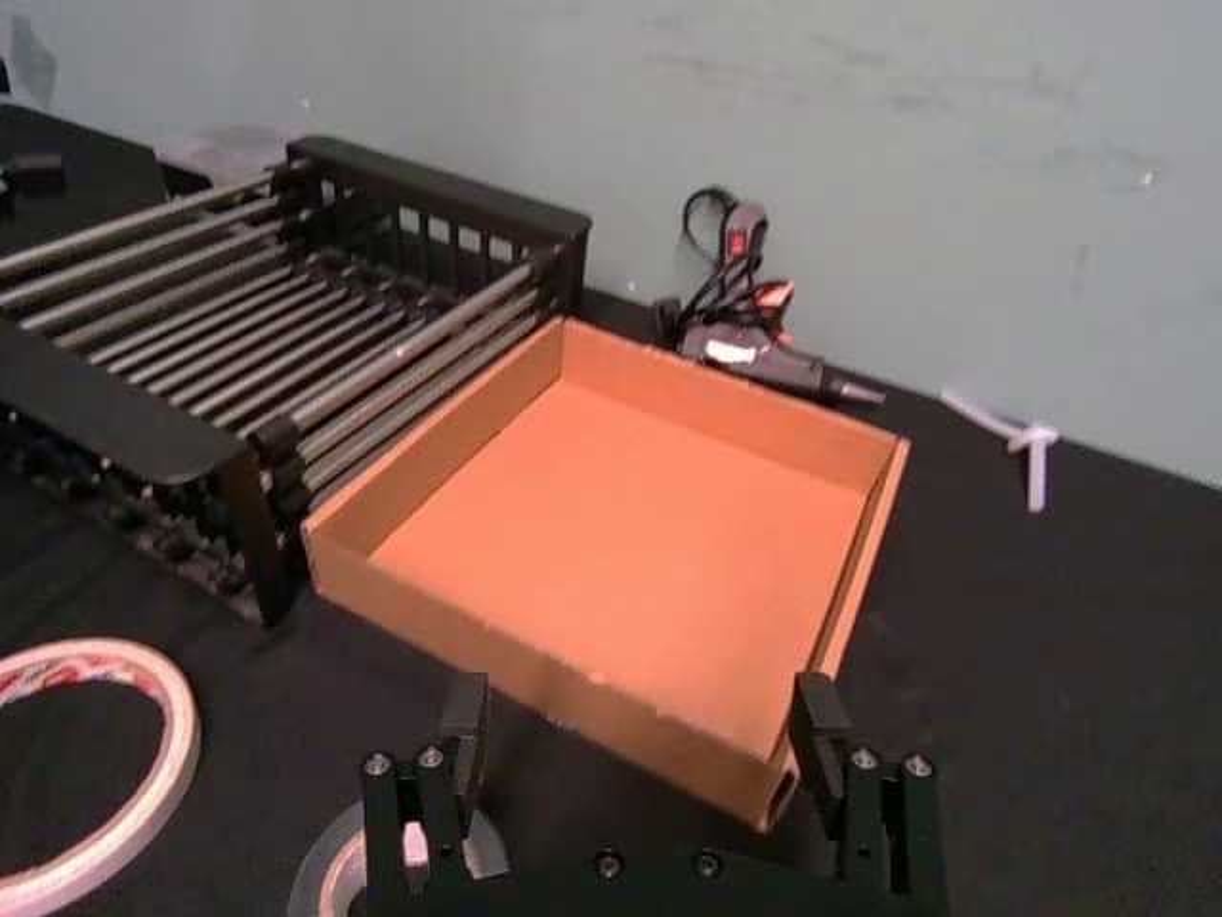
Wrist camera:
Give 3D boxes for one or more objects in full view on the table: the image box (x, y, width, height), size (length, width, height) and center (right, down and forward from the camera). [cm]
1. cardboard box: [306, 319, 601, 510], [20.4, 20.2, 3.8], [1.1, 2.5, 34.0] cm

